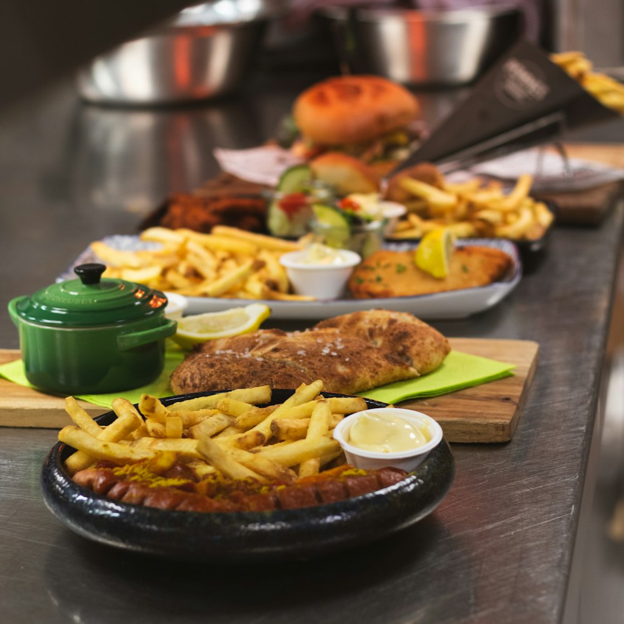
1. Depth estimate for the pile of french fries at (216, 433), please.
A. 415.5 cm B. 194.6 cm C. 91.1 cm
C
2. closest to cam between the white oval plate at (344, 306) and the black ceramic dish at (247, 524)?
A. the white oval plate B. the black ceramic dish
B
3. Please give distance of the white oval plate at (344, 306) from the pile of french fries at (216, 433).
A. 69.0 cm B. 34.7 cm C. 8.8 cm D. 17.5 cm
B
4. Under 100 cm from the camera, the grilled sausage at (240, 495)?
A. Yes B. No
A
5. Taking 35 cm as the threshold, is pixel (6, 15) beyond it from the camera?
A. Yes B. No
A
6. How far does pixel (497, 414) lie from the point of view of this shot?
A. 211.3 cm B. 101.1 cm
B
